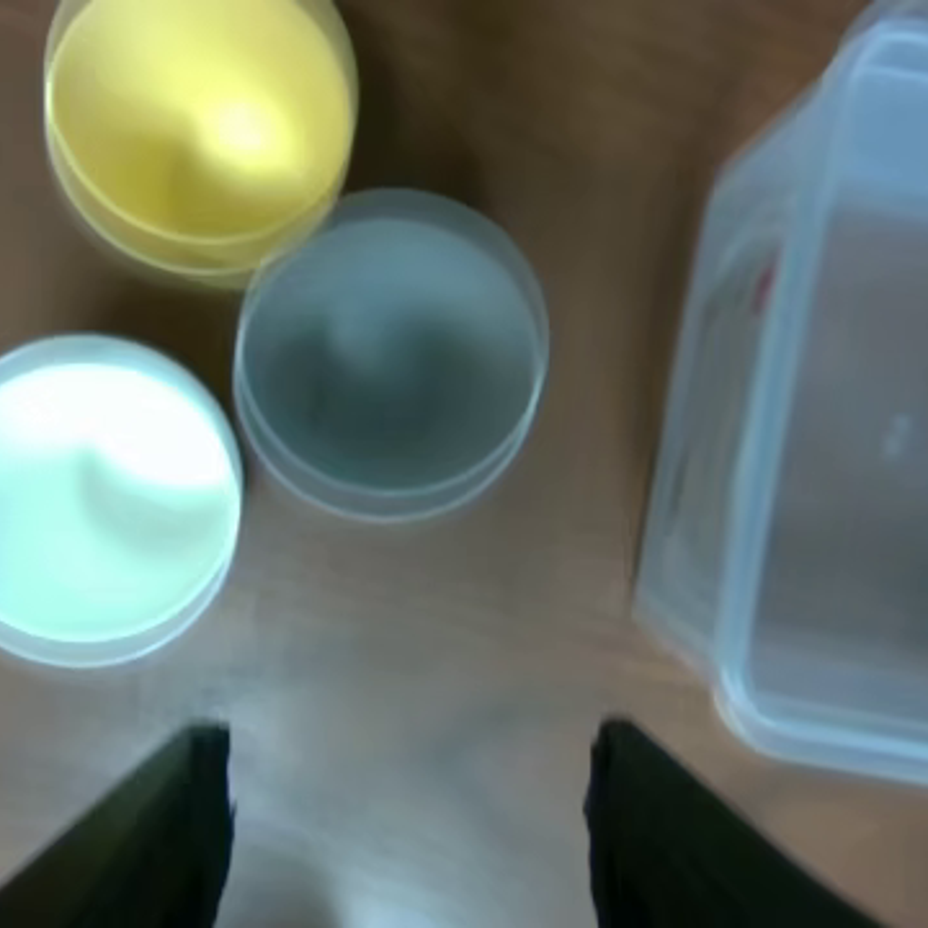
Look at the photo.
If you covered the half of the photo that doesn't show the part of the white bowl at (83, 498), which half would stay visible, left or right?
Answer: left
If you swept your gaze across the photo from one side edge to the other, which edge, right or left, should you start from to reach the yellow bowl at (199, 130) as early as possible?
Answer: left
